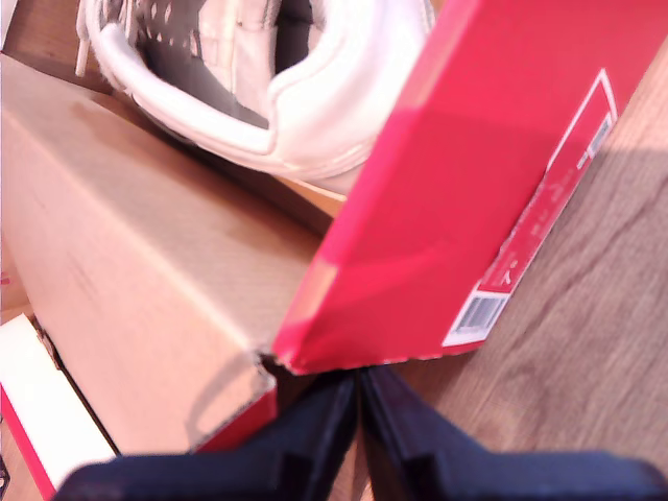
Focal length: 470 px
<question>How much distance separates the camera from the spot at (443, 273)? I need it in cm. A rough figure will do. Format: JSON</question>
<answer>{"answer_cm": 11}</answer>
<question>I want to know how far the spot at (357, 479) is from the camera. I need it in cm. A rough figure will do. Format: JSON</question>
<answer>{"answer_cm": 20}</answer>
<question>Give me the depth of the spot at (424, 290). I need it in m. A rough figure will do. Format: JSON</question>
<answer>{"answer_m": 0.11}</answer>
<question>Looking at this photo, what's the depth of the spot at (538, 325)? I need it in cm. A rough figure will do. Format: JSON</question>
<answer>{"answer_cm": 17}</answer>
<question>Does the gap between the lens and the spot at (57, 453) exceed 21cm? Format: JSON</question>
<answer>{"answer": true}</answer>
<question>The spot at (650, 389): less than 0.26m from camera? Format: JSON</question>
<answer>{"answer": true}</answer>
